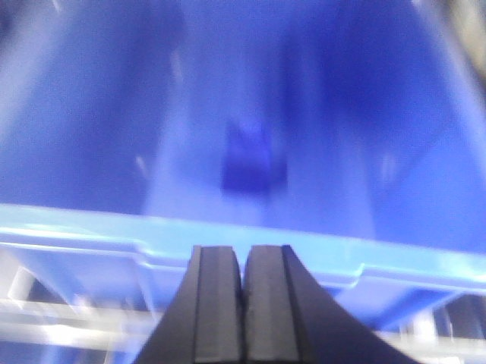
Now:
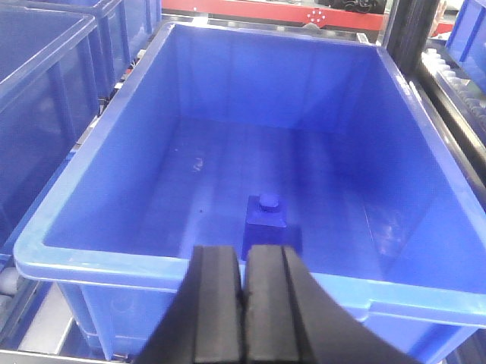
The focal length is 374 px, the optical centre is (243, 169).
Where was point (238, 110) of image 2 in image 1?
[219, 18]
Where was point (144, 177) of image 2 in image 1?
[108, 100]
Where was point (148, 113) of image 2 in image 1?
[107, 21]
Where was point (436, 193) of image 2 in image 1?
[441, 131]
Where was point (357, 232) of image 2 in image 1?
[345, 164]
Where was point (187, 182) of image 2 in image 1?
[160, 105]
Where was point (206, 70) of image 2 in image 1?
out of view
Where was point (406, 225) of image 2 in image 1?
[401, 162]
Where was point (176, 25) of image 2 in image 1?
out of view
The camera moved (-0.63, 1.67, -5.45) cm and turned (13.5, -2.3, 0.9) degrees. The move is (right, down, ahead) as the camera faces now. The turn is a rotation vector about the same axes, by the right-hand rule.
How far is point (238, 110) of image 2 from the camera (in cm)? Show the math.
Match in image 1: (219, 18)
Lens distortion: small
With the camera's turn undone = (219, 18) rotated by (-13.5, 2.3, -0.9) degrees = (234, 114)
Parallax in x = 234 − 238 = -4 px, too small to triangulate
Depth ≈ 67.5 cm
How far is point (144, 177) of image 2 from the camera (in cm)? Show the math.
Match in image 1: (108, 100)
Lens distortion: small
With the camera's turn undone = (108, 100) rotated by (-13.5, 2.3, -0.9) degrees = (126, 191)
Parallax in x = 126 − 144 = -18 px
Pixels from centre = 126 − 243 = -117 px
Depth = (focal length × move right − pixels from centre × move ahead) ÷ parallax = (374 × (-0.63) − (-117) × (-5.45)) ÷ (-18) = (-235.62 − 637.65) ÷ (-18) = -873.27 ÷ (-18) = 48.5 cm
